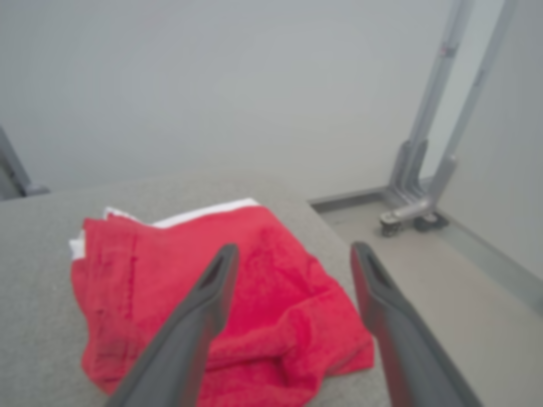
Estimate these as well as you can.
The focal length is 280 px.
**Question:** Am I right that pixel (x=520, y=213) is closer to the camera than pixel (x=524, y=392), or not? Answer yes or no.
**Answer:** no

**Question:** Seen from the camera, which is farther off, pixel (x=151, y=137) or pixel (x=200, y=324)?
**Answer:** pixel (x=151, y=137)

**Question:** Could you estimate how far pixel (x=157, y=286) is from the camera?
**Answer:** 14.6 centimeters

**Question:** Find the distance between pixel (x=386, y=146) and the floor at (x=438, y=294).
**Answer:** 45.1 centimeters

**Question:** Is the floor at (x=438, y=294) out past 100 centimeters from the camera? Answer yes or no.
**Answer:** no

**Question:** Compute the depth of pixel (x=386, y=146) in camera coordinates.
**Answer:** 84.8 centimeters

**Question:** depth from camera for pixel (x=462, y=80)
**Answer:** 74.1 centimeters

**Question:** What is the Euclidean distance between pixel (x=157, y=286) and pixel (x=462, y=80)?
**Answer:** 90.9 centimeters

